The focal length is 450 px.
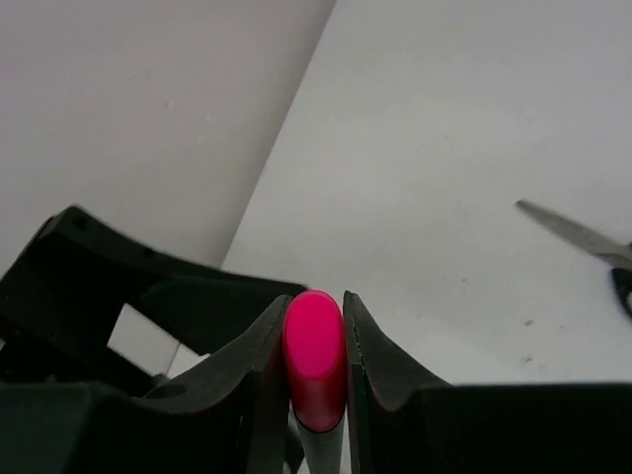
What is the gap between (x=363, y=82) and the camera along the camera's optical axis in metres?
0.599

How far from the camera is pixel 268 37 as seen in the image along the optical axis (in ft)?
2.429

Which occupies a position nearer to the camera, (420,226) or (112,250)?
(112,250)

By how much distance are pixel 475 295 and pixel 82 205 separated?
0.579 m

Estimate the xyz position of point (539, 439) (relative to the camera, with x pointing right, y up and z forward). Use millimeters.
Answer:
(16, -14, 30)

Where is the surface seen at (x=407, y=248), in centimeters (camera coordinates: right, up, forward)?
(9.1, -1.2, 44.6)

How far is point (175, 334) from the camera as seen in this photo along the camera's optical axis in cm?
23.1

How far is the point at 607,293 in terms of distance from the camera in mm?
289

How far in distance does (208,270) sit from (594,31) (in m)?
0.360

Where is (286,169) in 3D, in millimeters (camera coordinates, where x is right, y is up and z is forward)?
(-45, 104, 695)

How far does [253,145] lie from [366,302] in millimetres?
413

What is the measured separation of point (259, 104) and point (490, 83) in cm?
43.3

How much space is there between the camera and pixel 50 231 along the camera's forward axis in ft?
0.632

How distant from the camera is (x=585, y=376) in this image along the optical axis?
284 mm

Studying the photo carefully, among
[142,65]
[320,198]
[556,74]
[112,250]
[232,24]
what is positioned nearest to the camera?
[112,250]

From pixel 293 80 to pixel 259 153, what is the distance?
13.8 cm

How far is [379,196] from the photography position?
1.650ft

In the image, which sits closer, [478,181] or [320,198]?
[478,181]

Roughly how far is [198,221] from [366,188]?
0.353 meters

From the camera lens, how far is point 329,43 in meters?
0.711

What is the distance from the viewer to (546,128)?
0.363m

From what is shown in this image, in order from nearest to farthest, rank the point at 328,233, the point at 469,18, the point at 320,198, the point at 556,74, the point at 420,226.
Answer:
the point at 556,74 → the point at 420,226 → the point at 469,18 → the point at 328,233 → the point at 320,198

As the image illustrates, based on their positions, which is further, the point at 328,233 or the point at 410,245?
the point at 328,233
